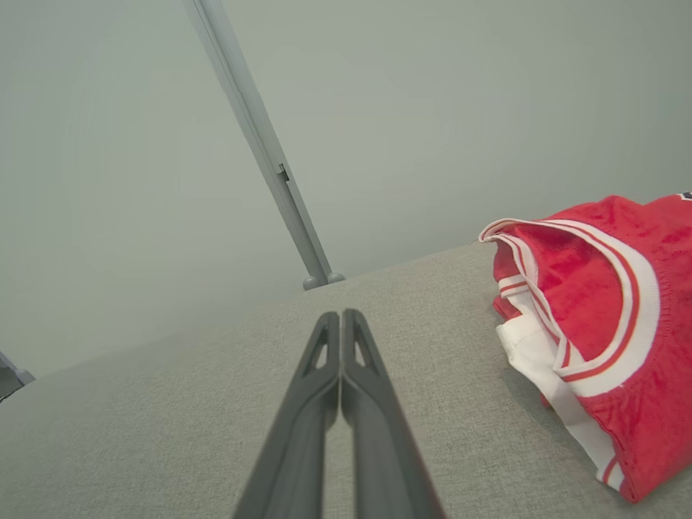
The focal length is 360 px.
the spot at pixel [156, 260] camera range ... 0.85m
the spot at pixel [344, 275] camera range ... 0.83m
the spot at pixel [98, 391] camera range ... 0.45m
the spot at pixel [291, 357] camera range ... 0.36m
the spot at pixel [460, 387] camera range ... 0.26m
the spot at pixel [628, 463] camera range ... 0.16m
